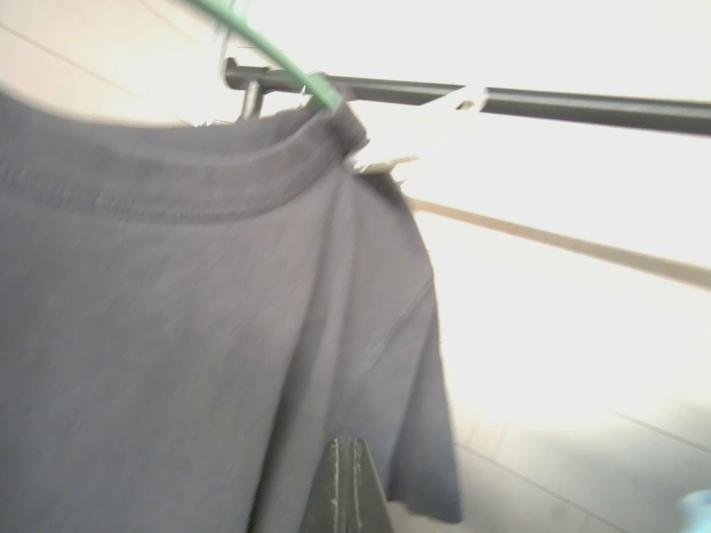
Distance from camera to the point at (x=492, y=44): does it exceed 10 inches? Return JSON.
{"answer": true}
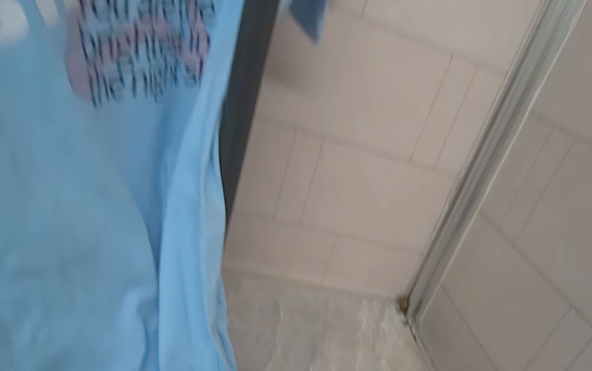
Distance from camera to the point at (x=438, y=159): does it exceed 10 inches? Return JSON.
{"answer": true}
